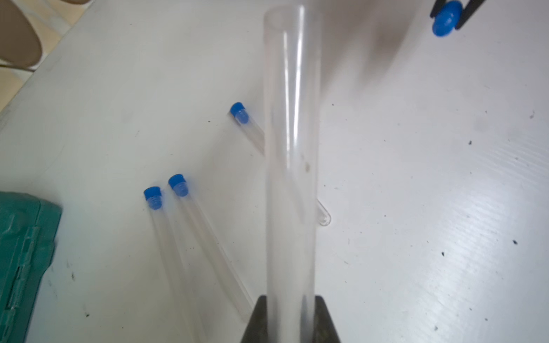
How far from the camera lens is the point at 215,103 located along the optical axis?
29.1 cm

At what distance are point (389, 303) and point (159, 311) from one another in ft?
0.702

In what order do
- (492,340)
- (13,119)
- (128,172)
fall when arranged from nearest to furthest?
(492,340) < (128,172) < (13,119)

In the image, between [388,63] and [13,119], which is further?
[13,119]

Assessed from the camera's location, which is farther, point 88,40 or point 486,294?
point 88,40

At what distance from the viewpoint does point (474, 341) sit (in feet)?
0.559

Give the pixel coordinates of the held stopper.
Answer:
(447, 18)

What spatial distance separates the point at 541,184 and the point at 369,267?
0.164m

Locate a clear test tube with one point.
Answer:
(292, 139)

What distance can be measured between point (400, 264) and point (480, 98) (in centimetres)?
17.4

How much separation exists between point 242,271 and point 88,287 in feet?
0.552

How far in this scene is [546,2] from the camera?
23.2 cm

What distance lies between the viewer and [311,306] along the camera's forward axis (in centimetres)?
8.7

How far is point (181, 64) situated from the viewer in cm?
32.3

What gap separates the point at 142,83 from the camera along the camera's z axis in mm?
329

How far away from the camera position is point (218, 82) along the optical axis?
300 mm

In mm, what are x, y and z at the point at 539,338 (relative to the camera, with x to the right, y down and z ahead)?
(201, 119, 161)

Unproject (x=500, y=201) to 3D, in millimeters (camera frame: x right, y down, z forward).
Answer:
(198, 24, 191)

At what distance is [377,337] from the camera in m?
0.186
